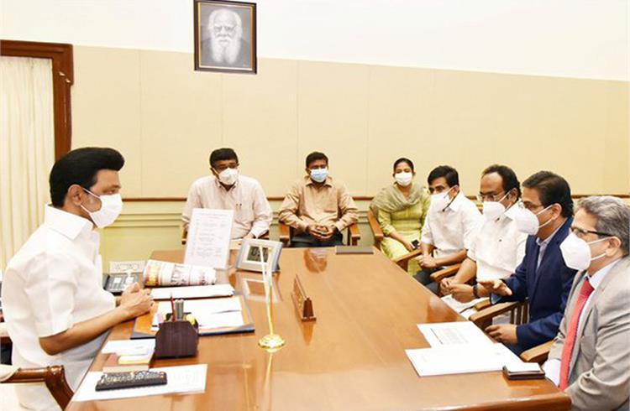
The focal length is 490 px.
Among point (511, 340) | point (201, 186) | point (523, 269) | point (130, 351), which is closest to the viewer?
point (130, 351)

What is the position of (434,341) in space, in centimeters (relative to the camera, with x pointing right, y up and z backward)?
(38, -43, -152)

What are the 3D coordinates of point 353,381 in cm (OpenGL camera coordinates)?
(10, -46, -127)

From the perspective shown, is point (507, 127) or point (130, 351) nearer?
point (130, 351)

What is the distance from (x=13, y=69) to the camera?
13.0 ft

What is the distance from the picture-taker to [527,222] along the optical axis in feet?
7.14

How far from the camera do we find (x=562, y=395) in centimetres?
121

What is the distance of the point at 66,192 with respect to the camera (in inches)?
64.9

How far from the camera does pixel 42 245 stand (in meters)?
1.49

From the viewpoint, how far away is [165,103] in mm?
4250

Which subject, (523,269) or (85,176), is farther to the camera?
(523,269)

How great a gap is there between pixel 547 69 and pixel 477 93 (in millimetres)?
914

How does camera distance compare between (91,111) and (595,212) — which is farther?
(91,111)

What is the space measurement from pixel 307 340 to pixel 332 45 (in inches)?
144

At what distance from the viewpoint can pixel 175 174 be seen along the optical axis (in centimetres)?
433

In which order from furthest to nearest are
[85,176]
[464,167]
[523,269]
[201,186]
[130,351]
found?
[464,167] → [201,186] → [523,269] → [85,176] → [130,351]

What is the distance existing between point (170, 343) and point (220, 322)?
0.95 feet

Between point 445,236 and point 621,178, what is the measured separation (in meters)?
3.11

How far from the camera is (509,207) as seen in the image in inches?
107

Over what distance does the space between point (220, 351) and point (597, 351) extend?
3.75 ft

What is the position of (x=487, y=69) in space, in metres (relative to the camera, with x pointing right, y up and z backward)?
(1.79, 1.41, -5.02)

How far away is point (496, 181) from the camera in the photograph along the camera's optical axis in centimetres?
272

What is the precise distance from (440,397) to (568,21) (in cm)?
528
